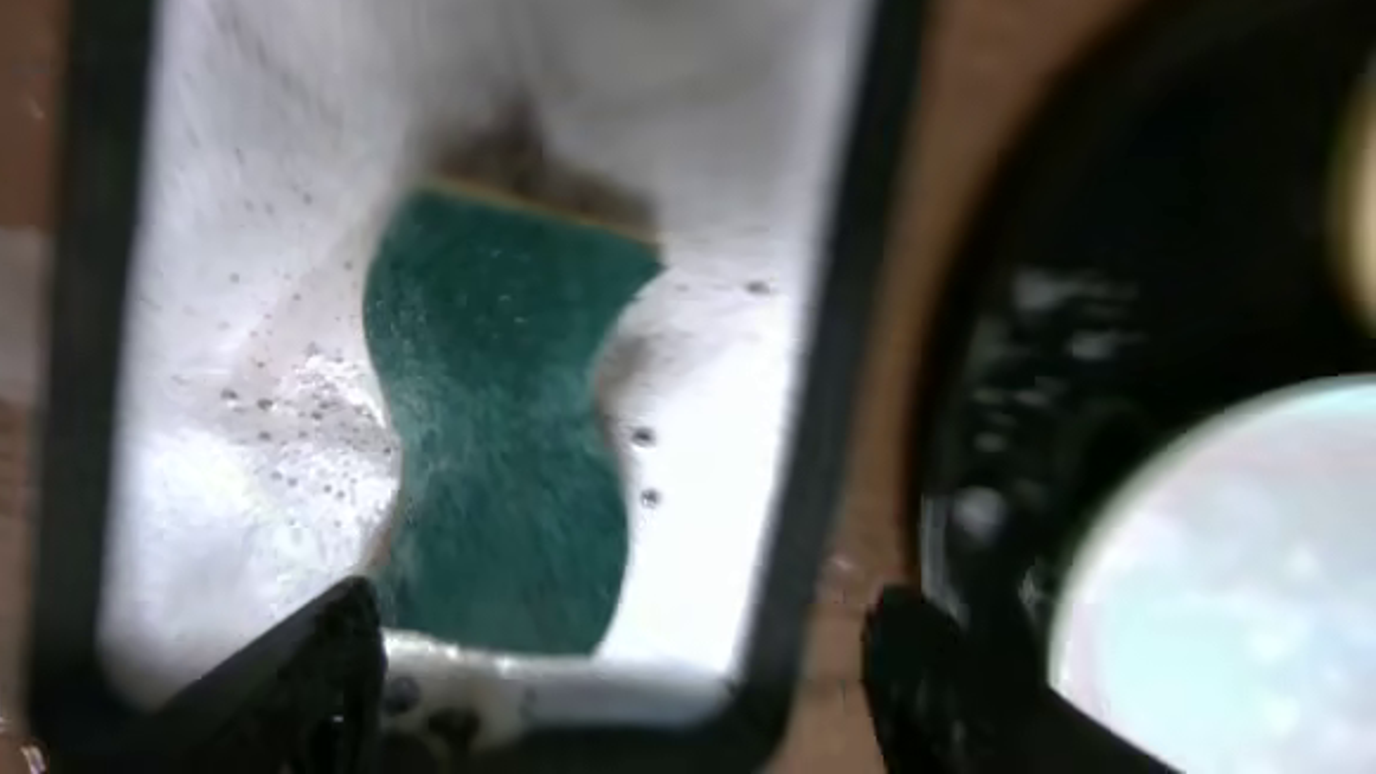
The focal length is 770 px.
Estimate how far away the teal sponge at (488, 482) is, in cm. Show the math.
Physical size ≈ 11.2 cm
Opposite edges: (469, 644), (522, 209)
Apparent size = √((522 - 469)² + (644 - 209)²) = 438 px
Distance from the camera = focal length · physical size / apparent size = 770 · 11.2 / 438 = 19.7 cm
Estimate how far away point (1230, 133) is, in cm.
24.3
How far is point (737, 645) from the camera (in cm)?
23.2
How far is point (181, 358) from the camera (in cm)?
19.1
